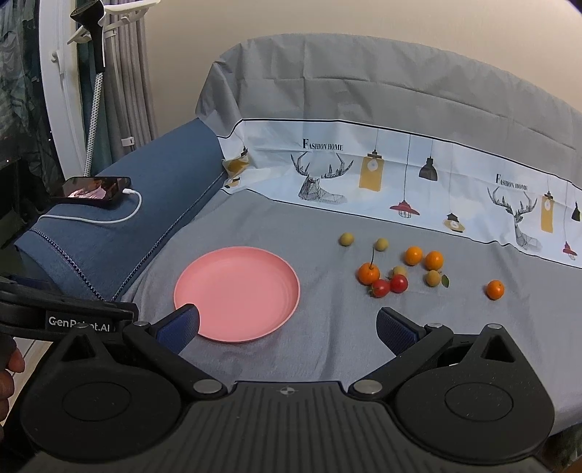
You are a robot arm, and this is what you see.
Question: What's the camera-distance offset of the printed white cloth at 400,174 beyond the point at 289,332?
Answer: 331 mm

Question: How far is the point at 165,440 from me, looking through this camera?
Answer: 37 mm

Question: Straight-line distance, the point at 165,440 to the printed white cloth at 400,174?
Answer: 794 mm

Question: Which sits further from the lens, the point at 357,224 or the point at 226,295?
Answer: the point at 357,224

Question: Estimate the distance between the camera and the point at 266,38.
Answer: 644 mm

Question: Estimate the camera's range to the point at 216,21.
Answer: 724 mm

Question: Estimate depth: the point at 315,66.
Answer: 642 mm

